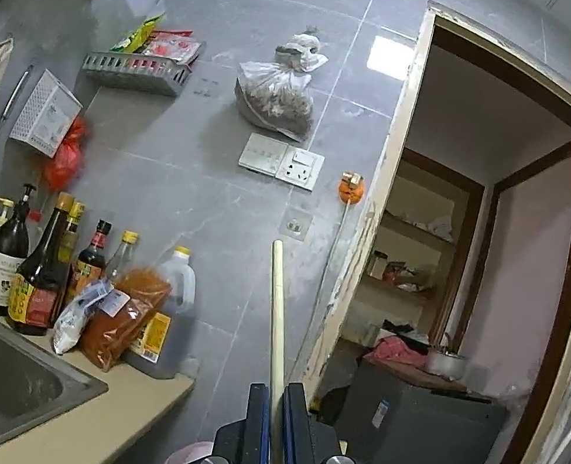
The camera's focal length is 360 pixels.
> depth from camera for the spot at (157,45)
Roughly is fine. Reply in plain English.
It's about 30 in away.
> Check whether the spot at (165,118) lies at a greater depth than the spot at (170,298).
yes
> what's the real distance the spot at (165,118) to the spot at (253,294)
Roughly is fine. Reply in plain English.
It comes to 19 in.
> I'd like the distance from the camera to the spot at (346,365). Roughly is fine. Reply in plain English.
It's roughly 76 in from the lens.
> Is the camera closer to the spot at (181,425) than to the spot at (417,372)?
yes
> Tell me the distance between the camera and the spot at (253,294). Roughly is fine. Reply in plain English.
The spot at (253,294) sits about 29 in away.
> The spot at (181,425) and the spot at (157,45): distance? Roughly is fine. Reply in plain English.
Estimated: 35 in.
